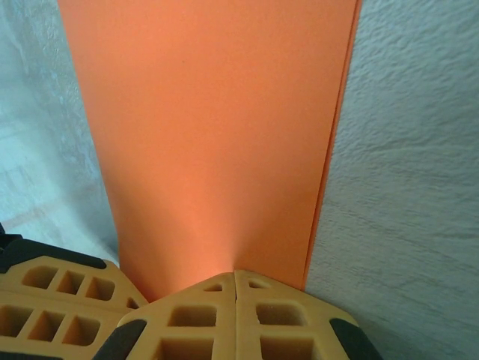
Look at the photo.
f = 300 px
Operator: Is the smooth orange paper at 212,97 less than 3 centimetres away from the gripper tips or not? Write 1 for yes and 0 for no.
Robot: 0
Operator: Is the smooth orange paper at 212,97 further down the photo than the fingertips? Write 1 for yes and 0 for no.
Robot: 0
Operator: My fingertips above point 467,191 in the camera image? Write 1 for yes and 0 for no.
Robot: 0
